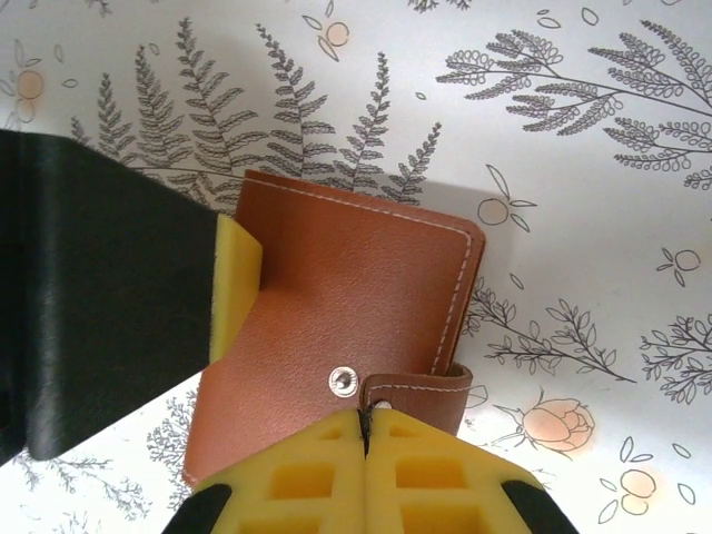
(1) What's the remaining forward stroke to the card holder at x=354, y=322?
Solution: 36 millimeters
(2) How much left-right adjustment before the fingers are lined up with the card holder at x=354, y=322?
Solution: 2 millimeters to the left
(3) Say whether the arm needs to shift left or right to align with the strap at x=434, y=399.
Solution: right
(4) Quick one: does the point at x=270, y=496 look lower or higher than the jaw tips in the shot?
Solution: lower
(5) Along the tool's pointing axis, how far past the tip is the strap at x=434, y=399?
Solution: 14 millimeters
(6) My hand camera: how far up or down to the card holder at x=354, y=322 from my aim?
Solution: 5 millimeters up
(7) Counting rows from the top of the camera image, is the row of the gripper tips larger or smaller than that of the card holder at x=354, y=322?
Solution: larger
